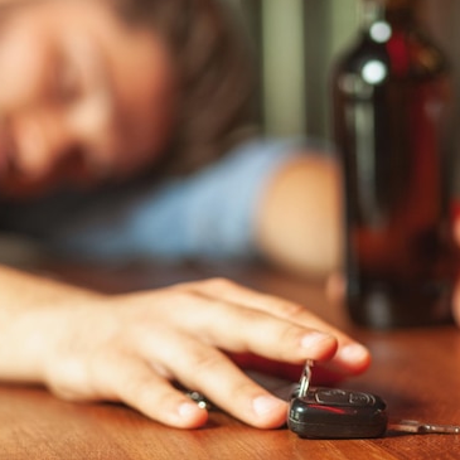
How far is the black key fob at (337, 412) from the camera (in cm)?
55.5
